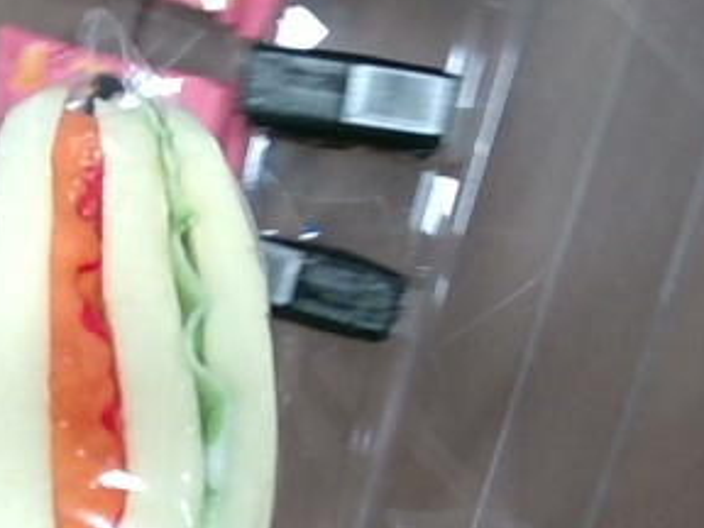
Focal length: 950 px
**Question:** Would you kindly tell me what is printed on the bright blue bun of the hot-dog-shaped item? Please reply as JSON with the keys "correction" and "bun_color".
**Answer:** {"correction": "The bun is not bright blue, and no printing is visible on it.", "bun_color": "pale cream"}

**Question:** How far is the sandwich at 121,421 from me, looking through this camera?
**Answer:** About 13 cm.

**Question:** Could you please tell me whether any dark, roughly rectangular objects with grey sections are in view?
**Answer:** Yes, two of them.

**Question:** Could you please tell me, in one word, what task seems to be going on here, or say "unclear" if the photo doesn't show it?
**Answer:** Unclear

